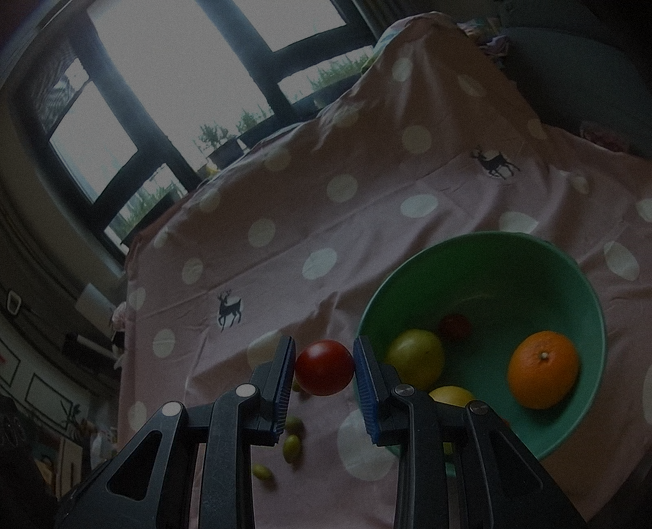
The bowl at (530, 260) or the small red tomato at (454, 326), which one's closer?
Of the small red tomato at (454, 326) and the bowl at (530, 260), the one in front from the camera's view is the bowl.
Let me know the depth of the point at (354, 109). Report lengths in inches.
The camera sees the point at (354, 109) at a depth of 19.6in.
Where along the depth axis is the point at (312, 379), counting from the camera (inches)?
From the lens, the point at (312, 379) is about 4.3in away.
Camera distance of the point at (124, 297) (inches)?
The distance from the camera to the point at (124, 297) is 41.8in.
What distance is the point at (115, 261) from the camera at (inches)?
Measured from the camera, the point at (115, 261) is 42.8in away.
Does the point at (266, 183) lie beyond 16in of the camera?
yes
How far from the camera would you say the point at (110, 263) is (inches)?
The camera's distance to the point at (110, 263) comes out to 40.7in.
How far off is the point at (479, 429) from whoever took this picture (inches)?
In camera coordinates, the point at (479, 429) has a depth of 2.1in.
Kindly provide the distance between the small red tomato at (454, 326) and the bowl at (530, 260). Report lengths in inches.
In the real scene, the small red tomato at (454, 326) and the bowl at (530, 260) are separated by 3.8in, point to point.
